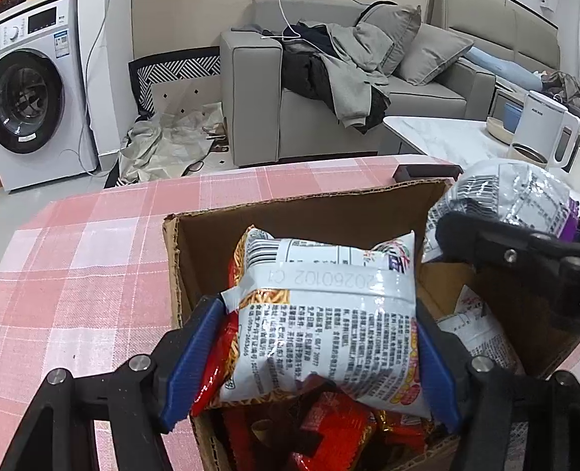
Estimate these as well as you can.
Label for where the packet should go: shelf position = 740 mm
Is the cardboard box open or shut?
The cardboard box is open at the top.
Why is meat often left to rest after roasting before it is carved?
Resting helps the meat keep more of its juices when it is cut.
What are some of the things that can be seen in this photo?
A gripper, shiny snack-like packets, a cardboard box, a checked tablecloth, a grey sofa, a washing machine and a white kettle-like jug are in view.
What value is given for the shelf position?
740 mm
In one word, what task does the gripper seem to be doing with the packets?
Sorting
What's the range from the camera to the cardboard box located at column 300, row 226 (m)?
0.242 meters
